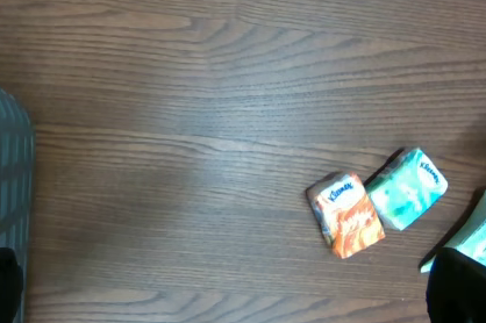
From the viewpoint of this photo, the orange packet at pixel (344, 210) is 38 centimeters away.
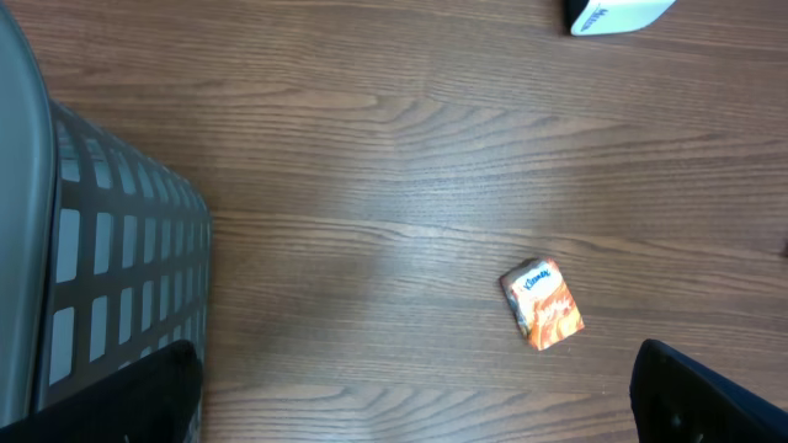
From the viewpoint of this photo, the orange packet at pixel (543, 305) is 37 centimeters away.
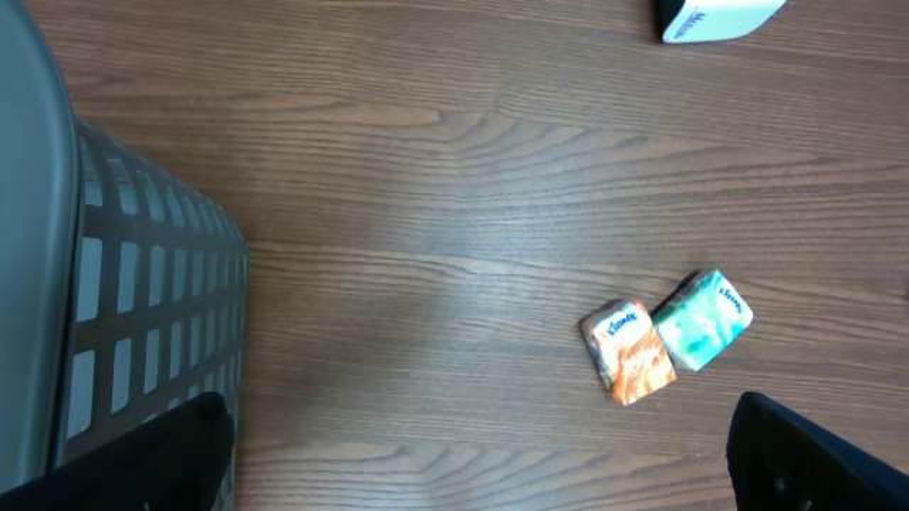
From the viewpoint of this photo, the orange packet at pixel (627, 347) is 38 centimeters away.
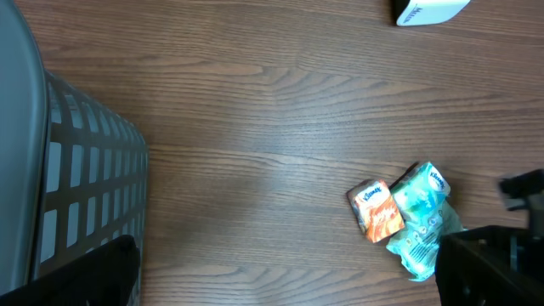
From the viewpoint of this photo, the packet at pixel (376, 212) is 38 centimeters away.
